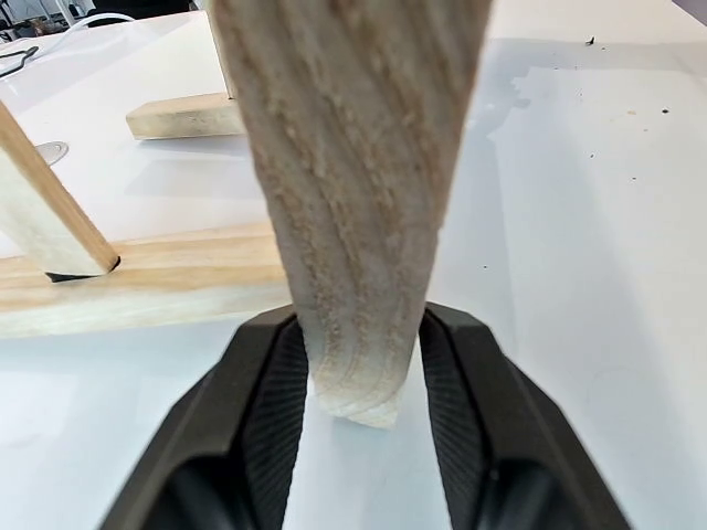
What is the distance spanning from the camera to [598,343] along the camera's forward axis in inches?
4.88

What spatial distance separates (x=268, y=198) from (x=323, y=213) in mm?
11

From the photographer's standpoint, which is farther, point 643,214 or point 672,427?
point 643,214

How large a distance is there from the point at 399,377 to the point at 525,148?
18.6 centimetres

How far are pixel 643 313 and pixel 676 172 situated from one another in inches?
4.12

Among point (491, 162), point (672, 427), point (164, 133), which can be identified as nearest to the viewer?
point (672, 427)

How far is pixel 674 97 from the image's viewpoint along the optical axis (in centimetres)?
22.7

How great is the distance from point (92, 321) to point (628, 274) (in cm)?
21.8

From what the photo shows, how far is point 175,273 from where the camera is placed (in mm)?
136

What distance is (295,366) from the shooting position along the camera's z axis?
0.252 feet

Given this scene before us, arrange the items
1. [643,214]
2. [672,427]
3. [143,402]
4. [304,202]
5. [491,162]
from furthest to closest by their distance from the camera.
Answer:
[491,162] → [643,214] → [143,402] → [672,427] → [304,202]

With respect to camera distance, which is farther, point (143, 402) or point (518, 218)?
point (518, 218)

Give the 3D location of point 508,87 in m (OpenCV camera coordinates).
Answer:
(0.117, -0.159, 0.265)

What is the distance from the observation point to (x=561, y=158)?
0.198 m

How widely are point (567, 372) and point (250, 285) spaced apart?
11.9cm

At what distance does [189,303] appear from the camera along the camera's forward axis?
0.434ft

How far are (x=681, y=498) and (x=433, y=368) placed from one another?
0.085m

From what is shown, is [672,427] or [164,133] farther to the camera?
[164,133]

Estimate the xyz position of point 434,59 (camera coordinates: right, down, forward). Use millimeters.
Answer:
(10, -32, 46)

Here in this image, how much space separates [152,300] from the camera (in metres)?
0.131

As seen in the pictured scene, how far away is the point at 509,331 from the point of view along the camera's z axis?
131mm

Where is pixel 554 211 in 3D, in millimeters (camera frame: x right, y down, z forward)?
(99, -39, 171)

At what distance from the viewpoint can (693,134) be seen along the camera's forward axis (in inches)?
7.80
